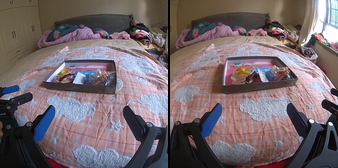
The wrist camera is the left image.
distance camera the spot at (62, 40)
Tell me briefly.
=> Measured from the camera, the spot at (62, 40) is 58.3 in away.
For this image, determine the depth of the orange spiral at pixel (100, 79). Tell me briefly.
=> The estimated depth of the orange spiral at pixel (100, 79) from the camera is 11.9 in.
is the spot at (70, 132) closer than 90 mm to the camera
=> no
